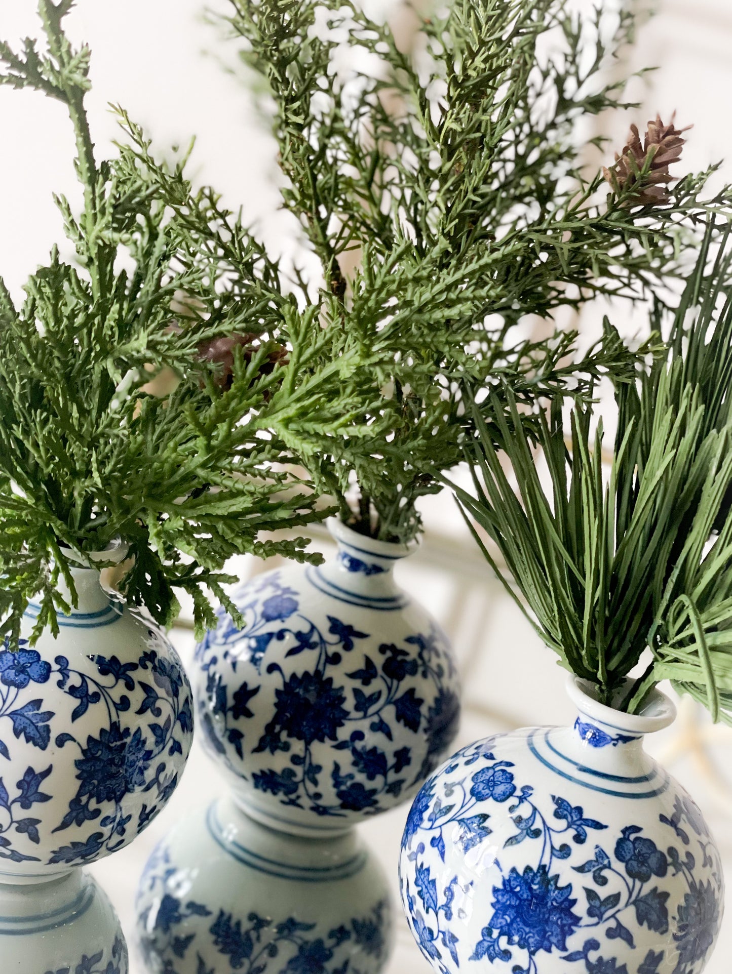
the vase flared rim @ column 618, row 718 vs the spot at column 397, row 776, which is further away

The spot at column 397, row 776

how far the vase flared rim @ column 618, row 718 from the small reddish cone @ column 644, row 155
Give it in cm.

17.8 cm

depth of the small reddish cone @ column 644, row 155
Give it in cm.

43.5 cm

